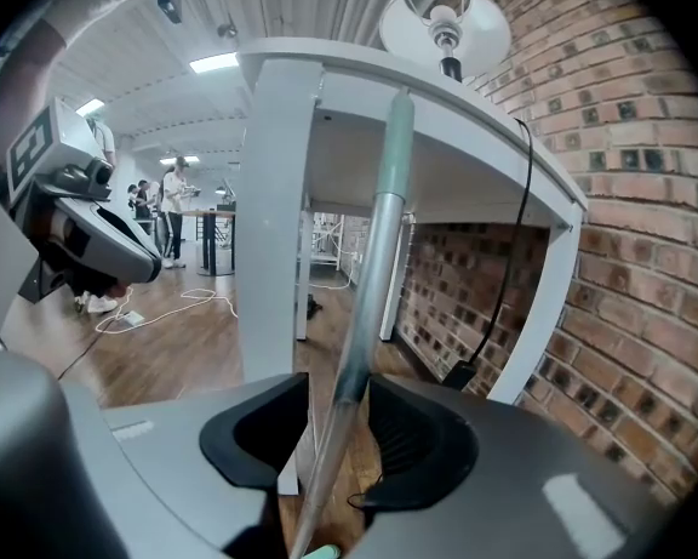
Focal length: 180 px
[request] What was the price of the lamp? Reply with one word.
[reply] Unknown
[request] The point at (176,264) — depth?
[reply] 200.3 centimetres
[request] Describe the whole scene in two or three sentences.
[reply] A gripper's dark-padded jaws are closed around a slanted metal pole, right in front of a white table that stands beside a brick wall. A lamp sits on the table, and another gripper-like device is at the left. Behind it, several people are standing in a bright room with a wooden floor and ceiling lights.
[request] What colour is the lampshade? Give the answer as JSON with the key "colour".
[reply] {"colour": "white"}
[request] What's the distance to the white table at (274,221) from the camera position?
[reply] 12.7 centimetres
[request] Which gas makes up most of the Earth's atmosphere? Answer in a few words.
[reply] Nitrogen gas
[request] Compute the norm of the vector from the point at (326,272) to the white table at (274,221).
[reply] 261.7 centimetres
